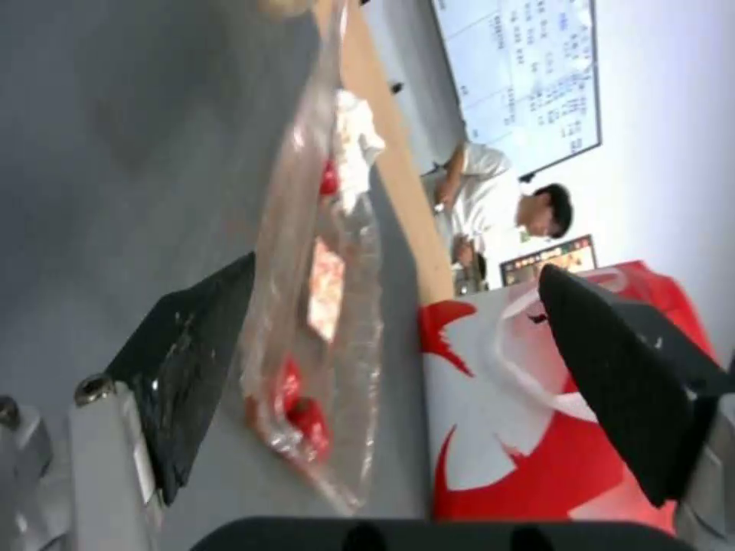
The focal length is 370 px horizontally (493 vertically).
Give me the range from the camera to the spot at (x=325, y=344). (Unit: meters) 0.243 meters
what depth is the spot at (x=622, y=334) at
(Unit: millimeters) 89 millimeters
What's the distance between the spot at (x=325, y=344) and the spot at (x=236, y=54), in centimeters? 15.2 centimeters
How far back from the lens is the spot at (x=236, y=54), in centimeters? 23.9 centimeters
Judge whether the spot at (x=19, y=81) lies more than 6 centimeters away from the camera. yes
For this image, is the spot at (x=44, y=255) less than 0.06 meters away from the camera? no
